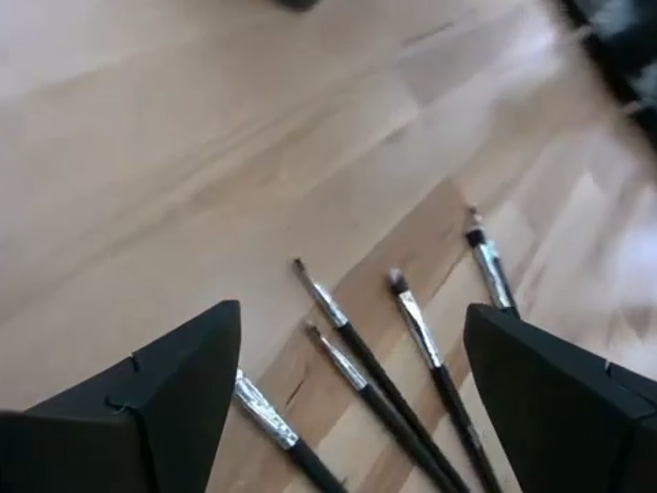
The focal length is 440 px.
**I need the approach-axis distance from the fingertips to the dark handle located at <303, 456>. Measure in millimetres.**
40 mm ahead.

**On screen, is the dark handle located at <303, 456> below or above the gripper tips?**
The dark handle located at <303, 456> appears below the gripper tips in the photo.

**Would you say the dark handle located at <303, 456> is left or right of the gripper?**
Left, no doubt.

